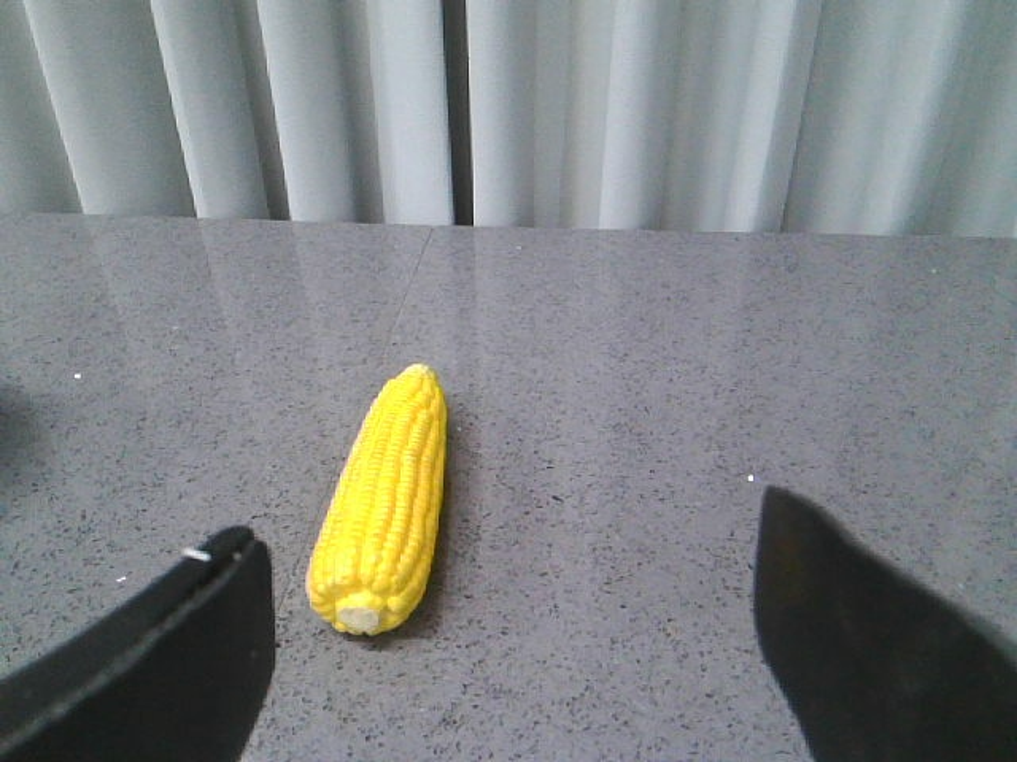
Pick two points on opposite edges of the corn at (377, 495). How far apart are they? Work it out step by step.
Real size ≈ 4.8 cm
Opposite edges: (339, 483), (437, 516)
Apparent size = √((437 - 339)² + (516 - 483)²) = 103 px
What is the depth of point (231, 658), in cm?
10.0
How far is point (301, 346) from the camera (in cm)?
54.5
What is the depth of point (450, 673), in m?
0.326
